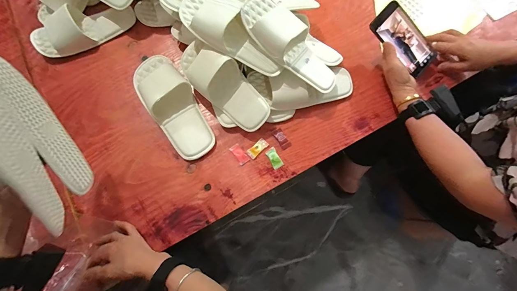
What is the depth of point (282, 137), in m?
0.557
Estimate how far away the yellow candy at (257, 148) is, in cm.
55.6
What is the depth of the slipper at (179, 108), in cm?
56.2
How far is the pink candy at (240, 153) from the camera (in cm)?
55.3
